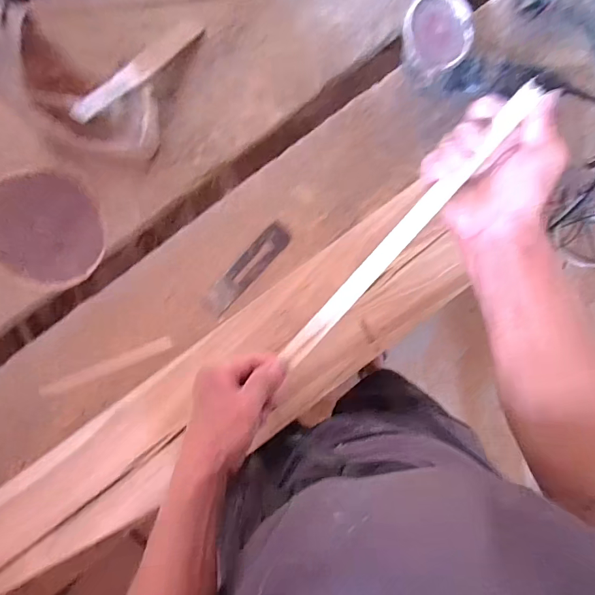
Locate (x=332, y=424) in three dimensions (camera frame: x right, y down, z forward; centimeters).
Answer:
(4.5, 16.6, 49.1)

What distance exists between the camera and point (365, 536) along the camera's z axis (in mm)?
234

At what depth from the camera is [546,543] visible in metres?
0.207

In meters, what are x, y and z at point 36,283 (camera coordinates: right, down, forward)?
(-0.395, -0.014, 0.612)

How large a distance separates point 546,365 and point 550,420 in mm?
44

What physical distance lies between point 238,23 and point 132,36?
0.158 meters

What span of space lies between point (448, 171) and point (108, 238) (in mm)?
488

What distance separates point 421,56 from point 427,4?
0.175 feet

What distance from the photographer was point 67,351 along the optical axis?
612 millimetres

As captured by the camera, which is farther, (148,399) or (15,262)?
(15,262)

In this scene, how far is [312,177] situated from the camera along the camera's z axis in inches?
26.22

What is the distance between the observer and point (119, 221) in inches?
24.65

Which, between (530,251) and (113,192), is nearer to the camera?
(530,251)

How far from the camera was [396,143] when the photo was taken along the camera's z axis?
26.82 inches

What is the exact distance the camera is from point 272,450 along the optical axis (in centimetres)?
48.7

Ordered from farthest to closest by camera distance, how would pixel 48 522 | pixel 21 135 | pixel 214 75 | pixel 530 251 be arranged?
pixel 214 75, pixel 21 135, pixel 48 522, pixel 530 251

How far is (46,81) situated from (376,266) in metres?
0.516

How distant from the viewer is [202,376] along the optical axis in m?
0.362

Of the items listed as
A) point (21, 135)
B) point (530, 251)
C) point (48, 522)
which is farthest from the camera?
point (21, 135)

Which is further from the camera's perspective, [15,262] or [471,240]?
[15,262]

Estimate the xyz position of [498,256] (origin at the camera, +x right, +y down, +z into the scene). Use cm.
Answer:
(17.4, -3.1, 35.6)

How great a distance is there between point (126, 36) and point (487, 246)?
0.610 m

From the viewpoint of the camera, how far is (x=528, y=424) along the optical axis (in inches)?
12.66
